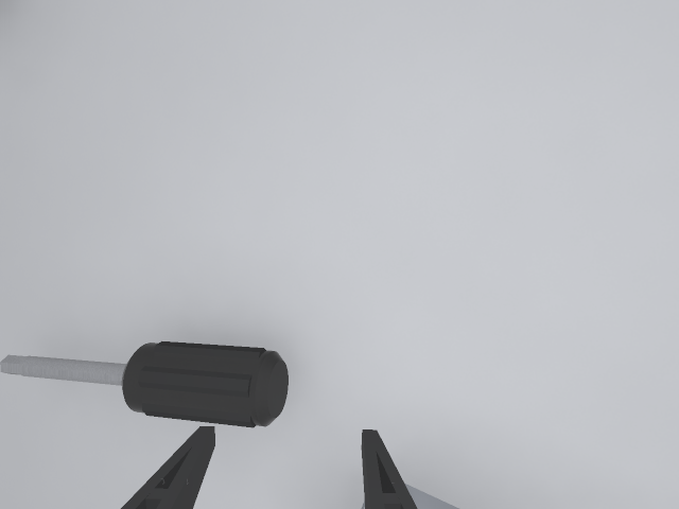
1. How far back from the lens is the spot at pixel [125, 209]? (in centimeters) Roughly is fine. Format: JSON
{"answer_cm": 18}
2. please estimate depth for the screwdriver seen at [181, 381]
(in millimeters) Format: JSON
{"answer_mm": 146}
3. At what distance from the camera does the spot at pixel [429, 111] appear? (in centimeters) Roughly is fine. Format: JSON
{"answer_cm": 15}
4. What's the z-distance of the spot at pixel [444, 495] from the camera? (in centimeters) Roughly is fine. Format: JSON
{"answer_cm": 15}
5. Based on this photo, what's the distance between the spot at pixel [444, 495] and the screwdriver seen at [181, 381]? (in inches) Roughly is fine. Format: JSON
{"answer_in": 4}
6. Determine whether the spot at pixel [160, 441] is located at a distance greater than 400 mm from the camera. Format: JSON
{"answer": false}
